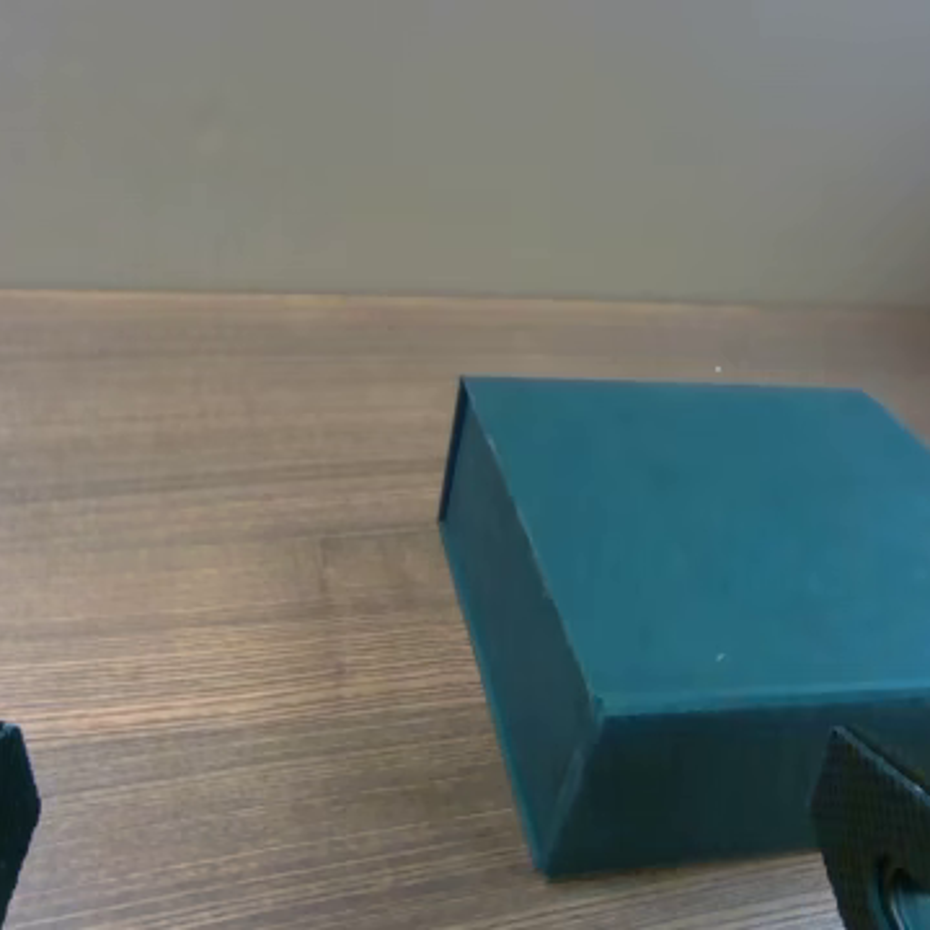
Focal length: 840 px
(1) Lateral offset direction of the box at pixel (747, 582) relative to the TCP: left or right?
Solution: right
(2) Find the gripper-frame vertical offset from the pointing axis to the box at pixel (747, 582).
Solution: 7.9 cm down
